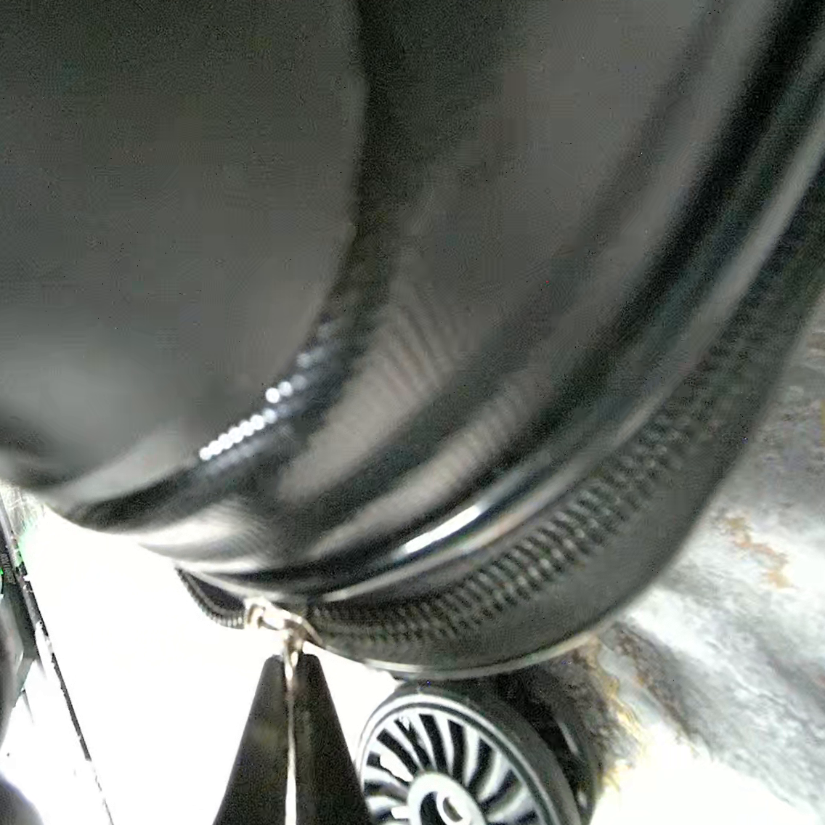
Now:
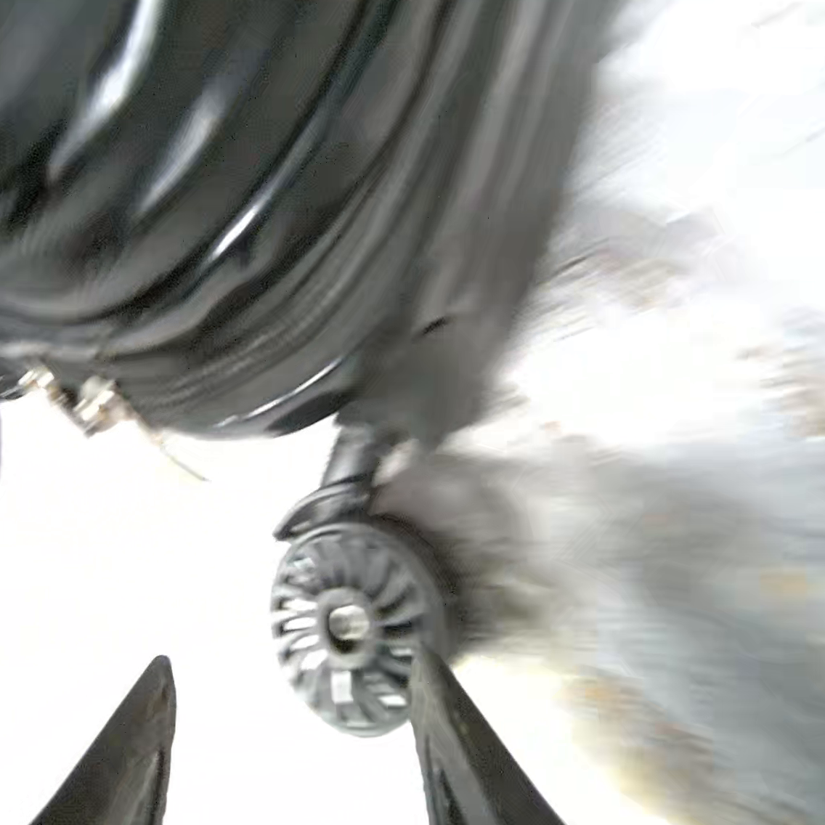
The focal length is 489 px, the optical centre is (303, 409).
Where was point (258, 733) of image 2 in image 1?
hidden
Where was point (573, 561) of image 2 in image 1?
[700, 679]
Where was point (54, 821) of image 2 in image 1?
on the gripper
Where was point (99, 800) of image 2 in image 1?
on the gripper
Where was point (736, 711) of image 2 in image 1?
out of view
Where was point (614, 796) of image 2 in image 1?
out of view
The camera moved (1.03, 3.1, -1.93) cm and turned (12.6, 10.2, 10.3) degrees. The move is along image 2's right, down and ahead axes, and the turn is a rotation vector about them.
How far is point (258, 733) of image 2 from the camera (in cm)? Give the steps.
Same point in image 1: hidden, so can't triangulate
Depth by eye ~ 19.1 cm
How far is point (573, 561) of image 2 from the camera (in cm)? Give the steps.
Same point in image 1: (700, 679)
Lens distortion: small, but non-square pixels can throw off triangulation
Depth by eye ~ 14.2 cm
